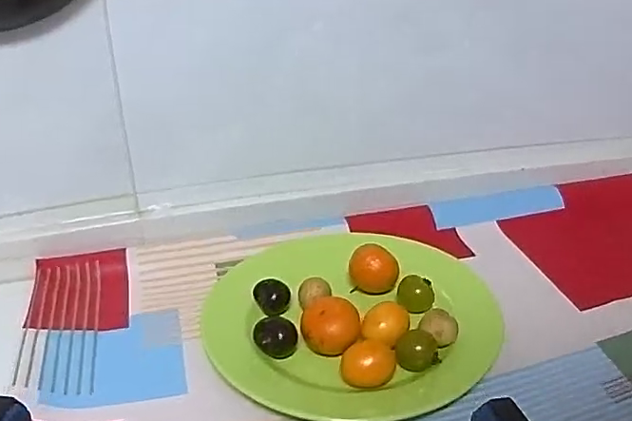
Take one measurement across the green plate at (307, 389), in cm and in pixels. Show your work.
Actual size ≈ 21.5 cm
Edges: (201, 329), (503, 329)
Size in the image = 503 − 201 = 302 px
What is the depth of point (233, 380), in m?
0.363
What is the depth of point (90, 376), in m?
0.402
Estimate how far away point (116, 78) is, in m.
0.469
